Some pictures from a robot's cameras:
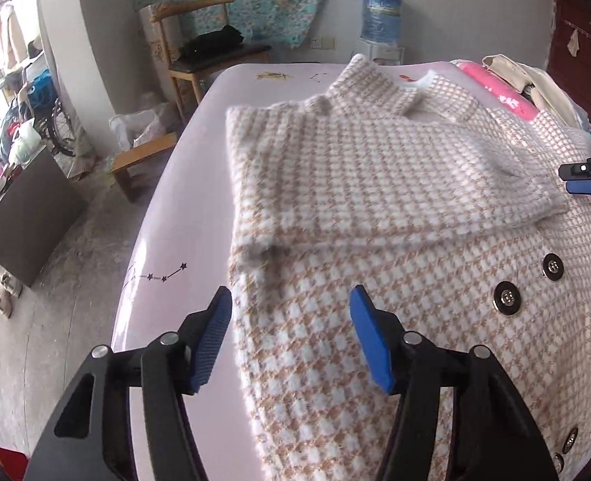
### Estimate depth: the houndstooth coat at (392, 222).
15.9 cm

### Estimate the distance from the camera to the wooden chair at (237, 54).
77.9 cm

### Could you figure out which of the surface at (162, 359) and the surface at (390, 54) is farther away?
the surface at (390, 54)

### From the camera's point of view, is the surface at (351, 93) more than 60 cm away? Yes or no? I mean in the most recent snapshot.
no

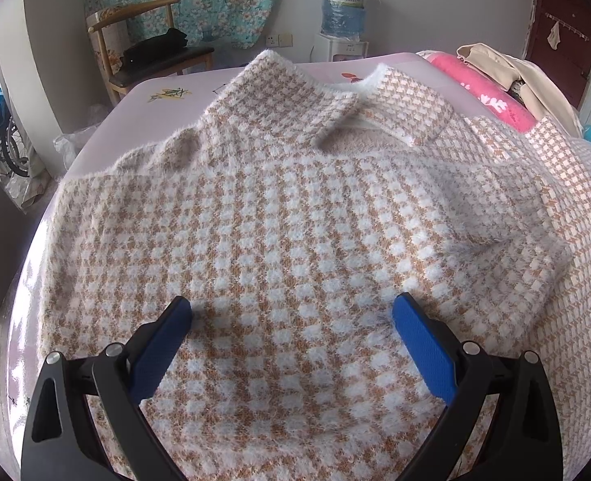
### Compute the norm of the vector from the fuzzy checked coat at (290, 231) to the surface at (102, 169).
20.8 cm

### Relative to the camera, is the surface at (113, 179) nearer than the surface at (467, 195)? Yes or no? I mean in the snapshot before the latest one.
no

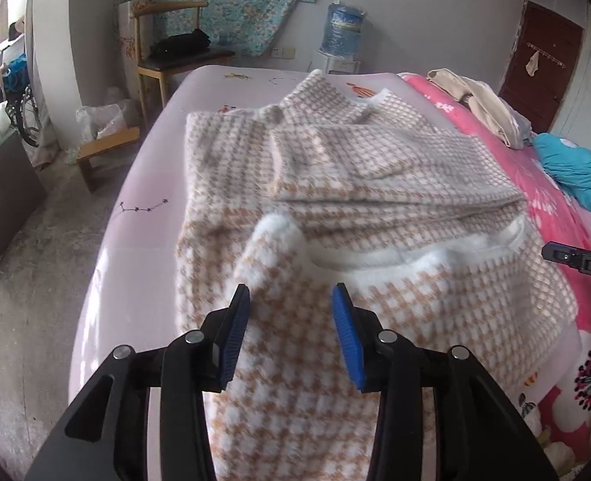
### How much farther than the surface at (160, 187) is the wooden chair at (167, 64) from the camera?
50.7 cm

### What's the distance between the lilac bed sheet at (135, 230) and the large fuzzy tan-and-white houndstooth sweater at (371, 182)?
21.6 cm

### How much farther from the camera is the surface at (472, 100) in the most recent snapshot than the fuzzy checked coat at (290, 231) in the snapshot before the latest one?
34.3 cm

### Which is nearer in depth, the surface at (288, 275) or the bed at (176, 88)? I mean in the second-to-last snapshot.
the surface at (288, 275)

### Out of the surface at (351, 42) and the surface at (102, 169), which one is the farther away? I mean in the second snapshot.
the surface at (351, 42)

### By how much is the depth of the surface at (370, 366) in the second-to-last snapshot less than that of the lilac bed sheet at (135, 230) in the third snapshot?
9.8 cm

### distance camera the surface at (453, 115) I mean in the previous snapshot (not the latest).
18.9 cm

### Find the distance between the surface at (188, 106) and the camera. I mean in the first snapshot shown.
113.4 cm

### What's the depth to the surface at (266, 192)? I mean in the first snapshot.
17.3 cm

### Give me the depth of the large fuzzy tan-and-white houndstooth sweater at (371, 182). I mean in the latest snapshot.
21.7 cm

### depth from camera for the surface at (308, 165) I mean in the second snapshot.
15.2 cm

